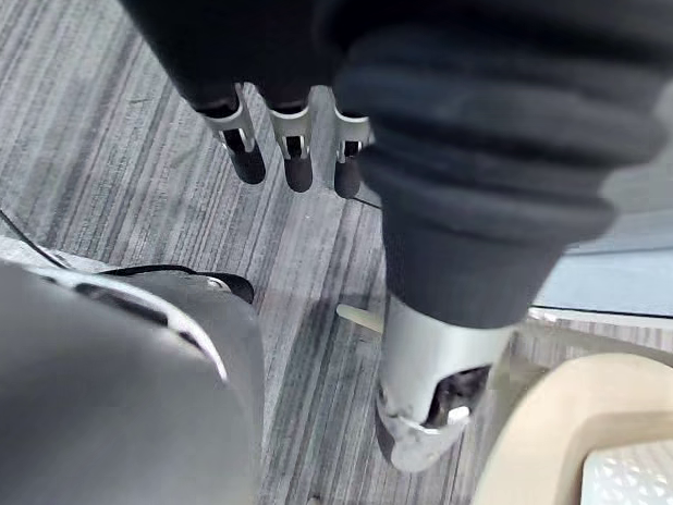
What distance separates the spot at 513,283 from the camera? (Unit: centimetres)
5.5 cm

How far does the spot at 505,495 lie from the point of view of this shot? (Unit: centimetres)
23.3 cm

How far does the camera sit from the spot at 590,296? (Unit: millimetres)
629 mm

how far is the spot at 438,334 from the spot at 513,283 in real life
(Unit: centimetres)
1.6 cm

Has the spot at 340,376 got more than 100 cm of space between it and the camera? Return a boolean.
false

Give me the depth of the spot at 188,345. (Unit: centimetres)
13.2 cm

